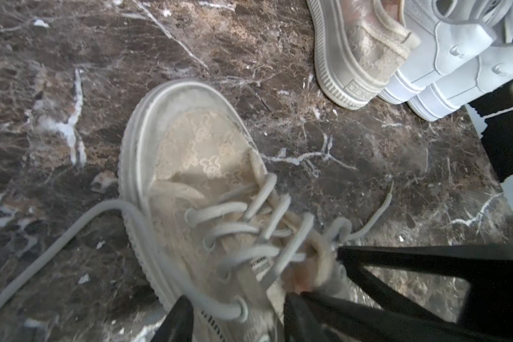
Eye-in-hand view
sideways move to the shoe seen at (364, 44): right: 13.4 centimeters
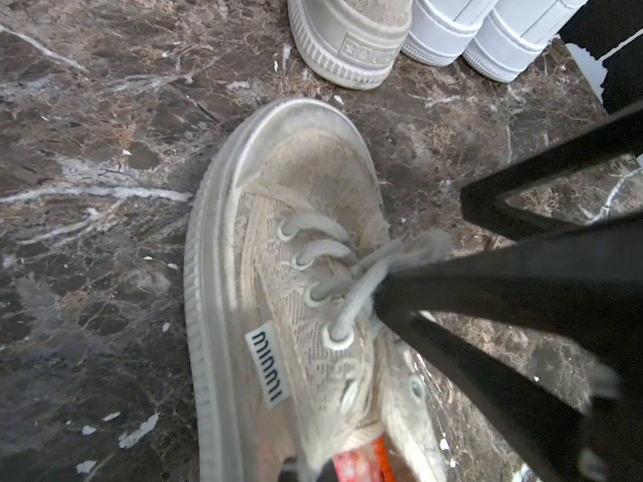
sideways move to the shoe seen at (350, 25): right: 3.2 centimeters
